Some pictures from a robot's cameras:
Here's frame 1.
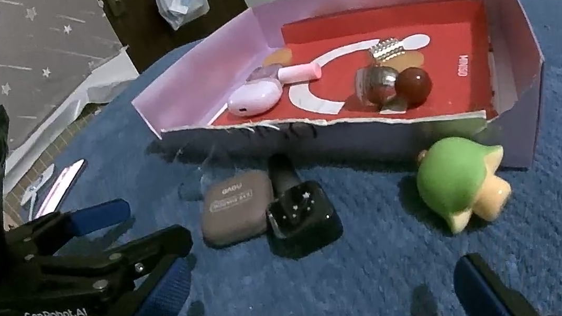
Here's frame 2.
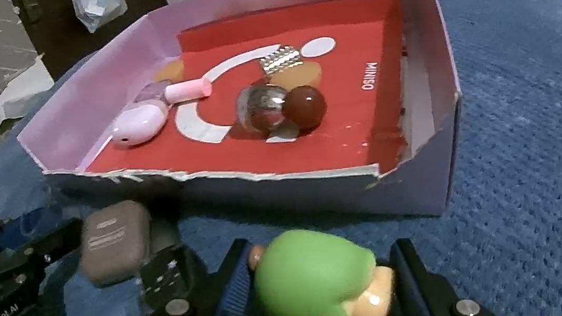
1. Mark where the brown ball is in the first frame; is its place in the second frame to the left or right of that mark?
left
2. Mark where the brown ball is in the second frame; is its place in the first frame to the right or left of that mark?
right
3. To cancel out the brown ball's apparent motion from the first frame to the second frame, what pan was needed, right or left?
left
